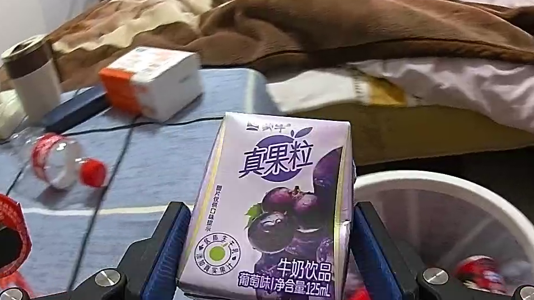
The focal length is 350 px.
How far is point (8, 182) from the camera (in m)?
0.37
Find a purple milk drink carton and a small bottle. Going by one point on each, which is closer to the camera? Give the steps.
Purple milk drink carton: at (267, 247), depth ~ 9.9 cm
Small bottle: at (55, 156), depth ~ 32.9 cm
Comparison: 9.9 < 32.9
Closer: purple milk drink carton
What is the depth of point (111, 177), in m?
0.36
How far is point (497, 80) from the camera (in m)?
0.58
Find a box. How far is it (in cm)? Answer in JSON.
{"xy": [148, 80], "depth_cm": 41.7}
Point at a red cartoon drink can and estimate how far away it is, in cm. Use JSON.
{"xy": [478, 272], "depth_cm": 23.8}
